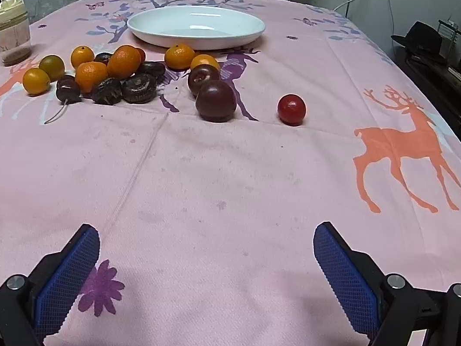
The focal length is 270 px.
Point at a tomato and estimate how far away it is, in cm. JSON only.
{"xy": [292, 109], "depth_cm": 26.2}
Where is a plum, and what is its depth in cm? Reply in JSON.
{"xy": [216, 100], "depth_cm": 25.3}
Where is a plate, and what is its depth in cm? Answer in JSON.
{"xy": [197, 27], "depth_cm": 49.8}
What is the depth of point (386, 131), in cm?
26.9
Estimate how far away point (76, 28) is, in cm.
50.8
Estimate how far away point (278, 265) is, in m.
0.151
